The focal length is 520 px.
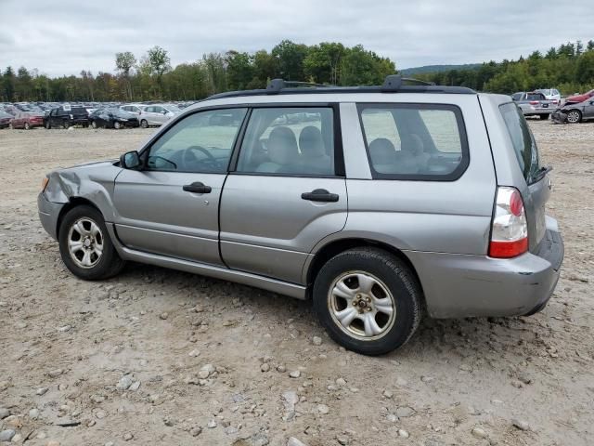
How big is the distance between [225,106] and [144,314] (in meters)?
1.80

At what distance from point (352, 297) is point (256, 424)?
105 centimetres

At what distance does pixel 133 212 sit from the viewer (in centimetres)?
448

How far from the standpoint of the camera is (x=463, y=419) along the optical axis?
2904 mm

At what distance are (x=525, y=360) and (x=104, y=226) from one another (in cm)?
358

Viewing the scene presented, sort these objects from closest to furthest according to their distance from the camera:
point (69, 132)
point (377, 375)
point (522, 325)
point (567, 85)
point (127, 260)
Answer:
point (377, 375), point (522, 325), point (127, 260), point (69, 132), point (567, 85)

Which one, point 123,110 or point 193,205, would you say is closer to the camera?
point 193,205

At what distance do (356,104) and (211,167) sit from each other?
128 cm

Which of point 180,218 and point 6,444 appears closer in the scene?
point 6,444

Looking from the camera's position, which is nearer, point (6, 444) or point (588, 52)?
point (6, 444)

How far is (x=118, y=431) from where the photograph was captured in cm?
283

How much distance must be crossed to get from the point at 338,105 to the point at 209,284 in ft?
6.99

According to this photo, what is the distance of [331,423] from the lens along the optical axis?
2896mm

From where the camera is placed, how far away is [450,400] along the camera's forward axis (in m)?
3.08

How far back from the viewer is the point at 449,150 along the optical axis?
3.25 m

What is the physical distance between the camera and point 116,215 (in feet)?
15.1

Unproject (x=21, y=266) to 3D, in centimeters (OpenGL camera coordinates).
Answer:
(-284, -45, -541)

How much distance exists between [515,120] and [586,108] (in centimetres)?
2323

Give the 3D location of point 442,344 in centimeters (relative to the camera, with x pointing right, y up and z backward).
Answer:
(103, -86, -373)

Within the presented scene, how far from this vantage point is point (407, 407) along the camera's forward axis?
303 centimetres

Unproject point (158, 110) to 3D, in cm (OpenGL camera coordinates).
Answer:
(-905, 736, -3422)

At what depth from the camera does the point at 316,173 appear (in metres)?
3.62

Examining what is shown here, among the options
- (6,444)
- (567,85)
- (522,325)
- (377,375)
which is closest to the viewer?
(6,444)
